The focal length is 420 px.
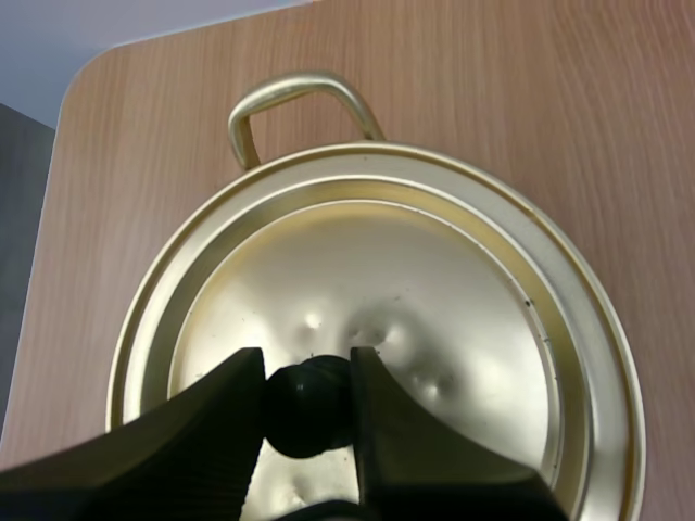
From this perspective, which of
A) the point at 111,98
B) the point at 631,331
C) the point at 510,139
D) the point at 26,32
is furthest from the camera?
the point at 26,32

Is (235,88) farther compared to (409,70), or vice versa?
(235,88)

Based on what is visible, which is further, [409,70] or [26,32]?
[26,32]

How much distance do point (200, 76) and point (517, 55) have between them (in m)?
0.156

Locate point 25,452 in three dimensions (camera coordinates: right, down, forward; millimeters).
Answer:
(-168, 98, 213)

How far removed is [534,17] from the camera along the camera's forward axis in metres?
0.182

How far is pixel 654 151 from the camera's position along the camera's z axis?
0.535 ft

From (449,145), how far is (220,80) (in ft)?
0.401

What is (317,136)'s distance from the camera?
0.200 metres

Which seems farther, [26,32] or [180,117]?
[26,32]

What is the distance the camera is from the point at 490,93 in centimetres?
18.2

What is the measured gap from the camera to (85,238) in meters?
0.224

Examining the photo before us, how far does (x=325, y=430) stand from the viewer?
0.367ft

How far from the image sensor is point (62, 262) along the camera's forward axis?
0.225 metres

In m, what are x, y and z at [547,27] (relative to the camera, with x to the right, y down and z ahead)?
(0.083, -0.100, 0.180)

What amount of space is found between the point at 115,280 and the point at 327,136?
0.131m

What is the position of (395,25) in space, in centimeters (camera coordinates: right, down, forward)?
(1.9, -11.0, 19.7)

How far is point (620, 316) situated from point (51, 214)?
0.925 ft

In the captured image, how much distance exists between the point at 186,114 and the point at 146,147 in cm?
2.8

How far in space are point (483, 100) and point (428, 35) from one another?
0.042 metres

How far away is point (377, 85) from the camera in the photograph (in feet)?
0.640

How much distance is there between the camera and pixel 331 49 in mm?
203

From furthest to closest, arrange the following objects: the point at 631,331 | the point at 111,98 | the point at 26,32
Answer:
the point at 26,32, the point at 111,98, the point at 631,331
